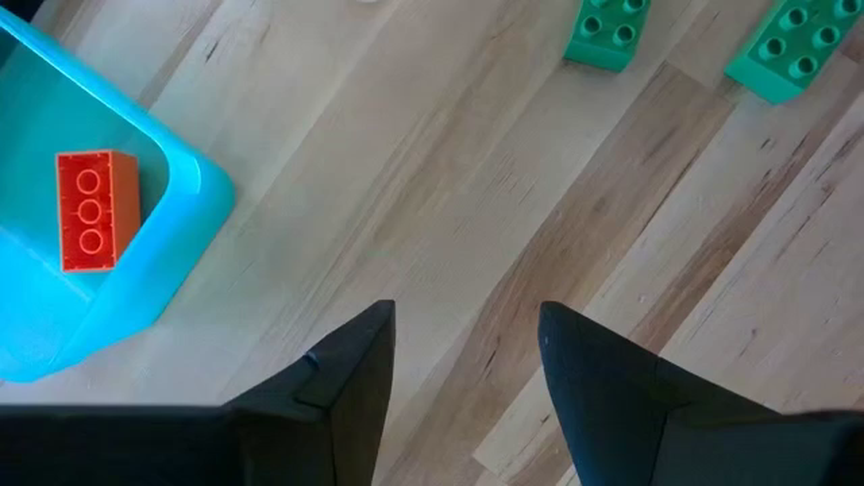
What's the physical length of the red block at column 95, row 208 in centimetres? around 6.4 cm
From where this photo was taken, how far away is the red block at column 95, row 208 in centimetres? around 23.8 cm
